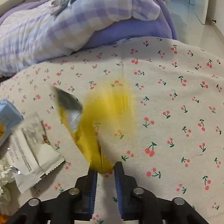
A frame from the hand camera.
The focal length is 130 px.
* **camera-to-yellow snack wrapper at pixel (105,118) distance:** 0.176m
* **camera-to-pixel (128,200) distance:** 0.067m
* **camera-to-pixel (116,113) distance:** 0.177m
